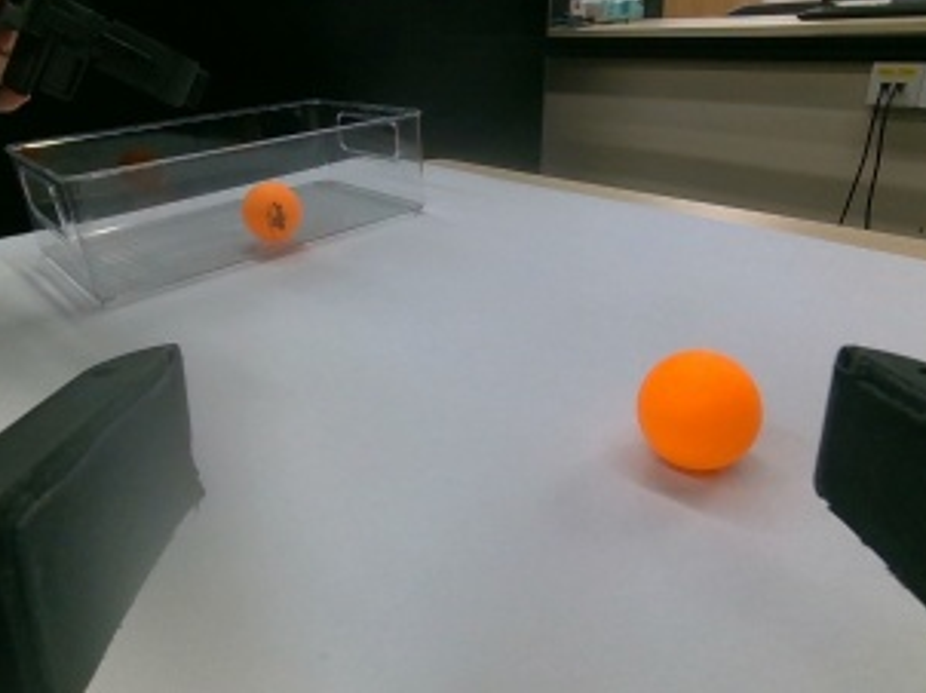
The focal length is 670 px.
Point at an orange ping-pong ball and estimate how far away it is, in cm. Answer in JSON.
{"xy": [700, 394], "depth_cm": 20.9}
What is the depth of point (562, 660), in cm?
16.7
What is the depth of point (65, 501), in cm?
6.2
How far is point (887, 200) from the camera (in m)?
1.321
